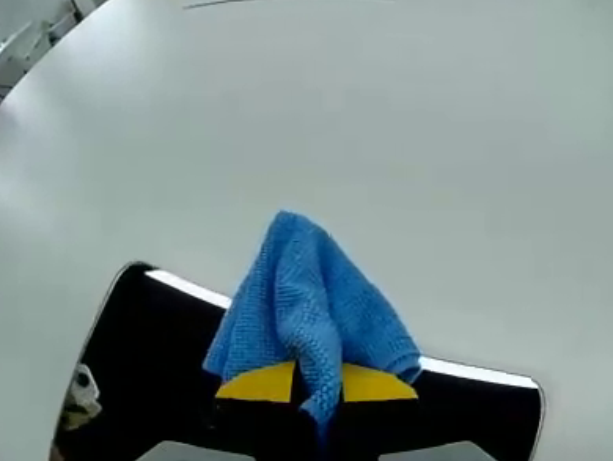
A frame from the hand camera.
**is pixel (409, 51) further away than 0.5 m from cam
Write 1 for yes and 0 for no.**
0

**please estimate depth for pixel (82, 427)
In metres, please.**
0.123 m.

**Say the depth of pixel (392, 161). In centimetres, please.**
17.5 cm.

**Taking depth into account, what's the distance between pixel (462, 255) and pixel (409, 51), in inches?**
6.8 in.

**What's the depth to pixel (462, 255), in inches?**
5.6 in.

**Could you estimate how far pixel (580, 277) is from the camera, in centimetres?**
12.3 cm.

